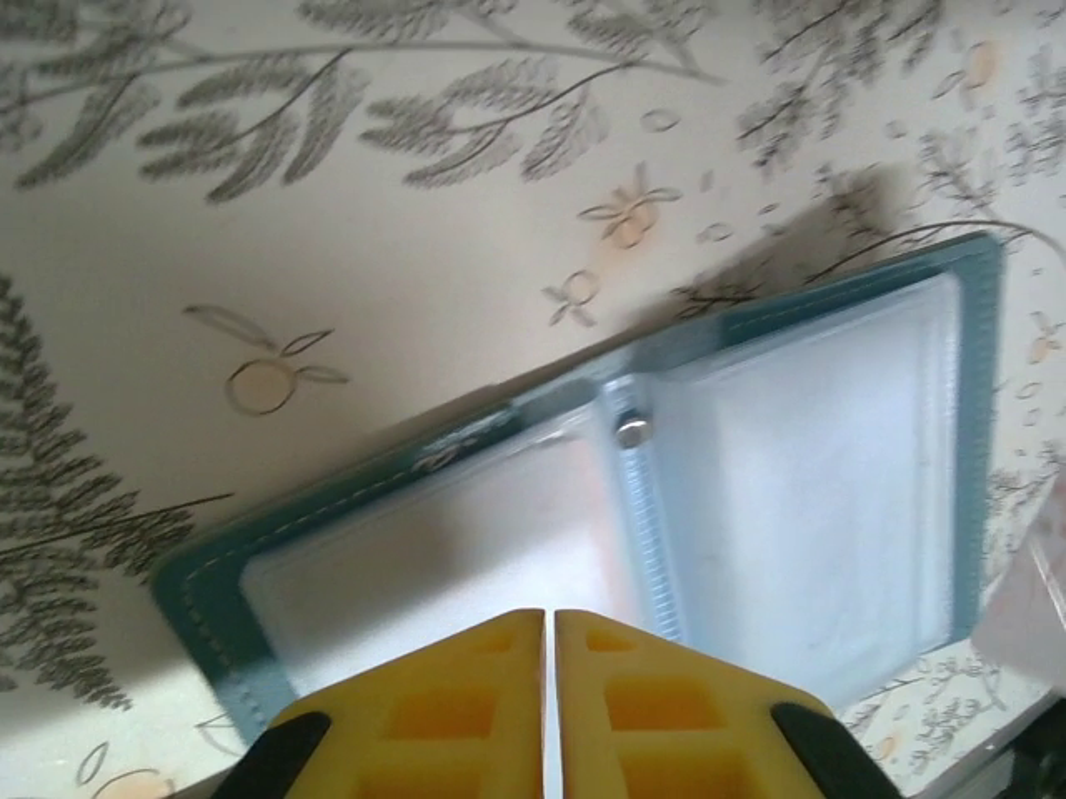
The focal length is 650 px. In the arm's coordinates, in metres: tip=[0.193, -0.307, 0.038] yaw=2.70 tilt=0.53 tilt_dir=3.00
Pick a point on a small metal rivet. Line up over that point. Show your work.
Small metal rivet: at (635, 431)
Where the gripper would land: (494, 575)
Gap right in the image ≈ 0.027 m
Gap up in the image ≈ 0.020 m
Image right, in the arm's axes = (cos(yaw), sin(yaw)) = (cos(2.70), sin(2.70)) = (-0.904, 0.427)
Image up, in the arm's axes = (-sin(yaw), cos(yaw)) = (-0.427, -0.904)
Move = gap right · image right + gap up · image up = 0.027 · (-0.904, 0.427) + 0.020 · (-0.427, -0.904) = (-0.033, -0.007) m
Target = tip + move = (0.193, -0.307) + (-0.033, -0.007) = (0.160, -0.314) m
Distance to move = √((-0.033)² + (-0.007)²) = 0.034 m
Already lined up (within 0.02 m)? 0.034 ≥ 0.02, so no
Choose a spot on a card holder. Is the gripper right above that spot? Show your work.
Card holder: at (750, 483)
Where the gripper would land: (494, 575)
Gap right in the image ≈ 0.040 m
Gap up in the image ≈ 0.013 m
Image right, in the arm's axes = (cos(yaw), sin(yaw)) = (cos(2.70), sin(2.70)) = (-0.904, 0.427)
Image up, in the arm's axes = (-sin(yaw), cos(yaw)) = (-0.427, -0.904)
Move = gap right · image right + gap up · image up = 0.040 · (-0.904, 0.427) + 0.013 · (-0.427, -0.904) = (-0.042, 0.005) m
Target = tip + move = (0.193, -0.307) + (-0.042, 0.005) = (0.151, -0.302) m
Distance to move = √((-0.042)² + 0.005²) = 0.042 m
Lined up (within 0.02 m)? 0.042 ≥ 0.02, so no
